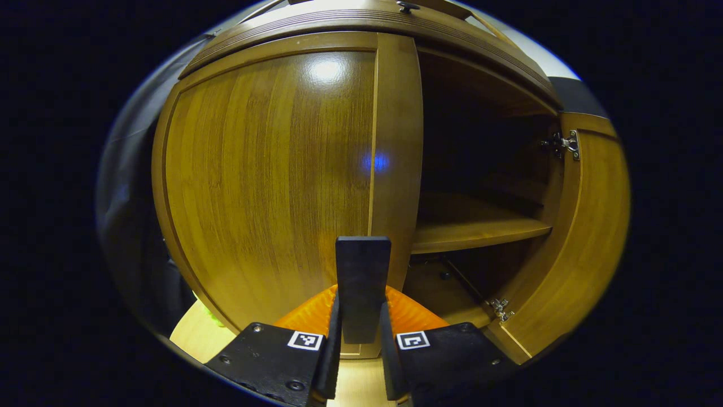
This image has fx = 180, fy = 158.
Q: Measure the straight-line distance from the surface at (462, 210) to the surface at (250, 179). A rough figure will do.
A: About 28 centimetres
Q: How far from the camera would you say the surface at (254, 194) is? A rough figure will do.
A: About 12 centimetres
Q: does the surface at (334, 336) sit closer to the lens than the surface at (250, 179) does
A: Yes
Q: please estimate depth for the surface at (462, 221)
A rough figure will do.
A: About 20 centimetres
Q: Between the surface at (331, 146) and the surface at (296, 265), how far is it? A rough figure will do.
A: About 11 centimetres
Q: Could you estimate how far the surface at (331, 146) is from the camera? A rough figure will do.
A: About 11 centimetres
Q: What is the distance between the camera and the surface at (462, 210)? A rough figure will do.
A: About 25 centimetres
